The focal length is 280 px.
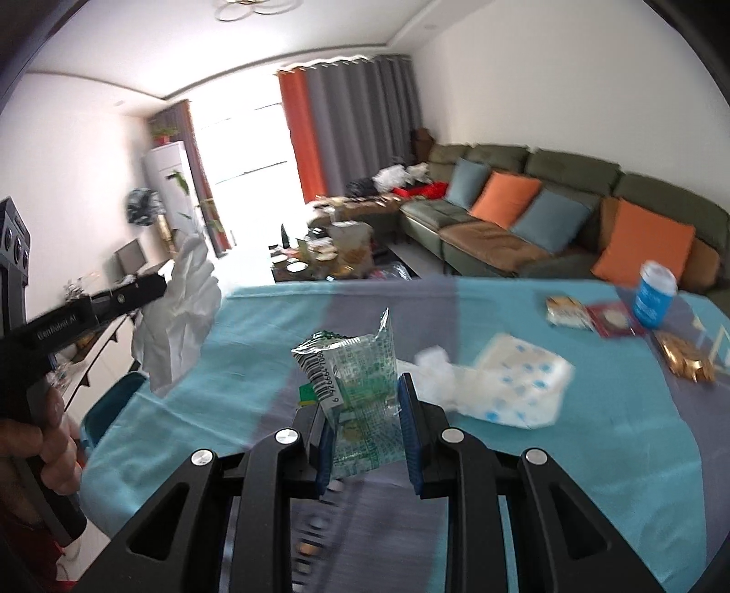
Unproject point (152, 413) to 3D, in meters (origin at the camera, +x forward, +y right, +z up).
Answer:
(0.246, -0.255, -0.114)

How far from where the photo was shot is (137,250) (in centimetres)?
214.3

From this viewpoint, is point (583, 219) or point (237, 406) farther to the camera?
point (583, 219)

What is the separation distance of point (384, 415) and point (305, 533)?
0.12 m

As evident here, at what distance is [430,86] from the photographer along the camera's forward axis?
8.341 ft

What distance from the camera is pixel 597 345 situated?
24.0 cm

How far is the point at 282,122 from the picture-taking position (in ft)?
9.85

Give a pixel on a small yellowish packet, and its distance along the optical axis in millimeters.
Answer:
[566, 310], 286 millimeters

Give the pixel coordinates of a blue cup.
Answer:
(654, 295)

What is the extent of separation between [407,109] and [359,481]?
411.9 cm

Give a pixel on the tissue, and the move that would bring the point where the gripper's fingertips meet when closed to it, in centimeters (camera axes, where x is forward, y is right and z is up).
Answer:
[178,315], offset (1.6, -11.8, 3.8)

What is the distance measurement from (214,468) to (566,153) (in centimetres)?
199.0

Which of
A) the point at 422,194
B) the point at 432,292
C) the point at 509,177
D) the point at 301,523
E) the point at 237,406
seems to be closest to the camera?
the point at 301,523

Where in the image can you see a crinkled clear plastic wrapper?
(355, 382)

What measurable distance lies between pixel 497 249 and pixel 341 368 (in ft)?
4.54

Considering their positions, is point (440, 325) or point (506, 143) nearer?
point (440, 325)

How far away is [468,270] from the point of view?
1.49 m

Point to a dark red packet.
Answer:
[612, 319]

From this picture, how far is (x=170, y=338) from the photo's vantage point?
0.484ft

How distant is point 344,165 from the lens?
331.9 cm

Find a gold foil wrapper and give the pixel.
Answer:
(684, 360)

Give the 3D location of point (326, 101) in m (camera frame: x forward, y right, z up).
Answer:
(2.812, -0.521, 2.782)

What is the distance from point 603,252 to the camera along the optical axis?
3.198 feet
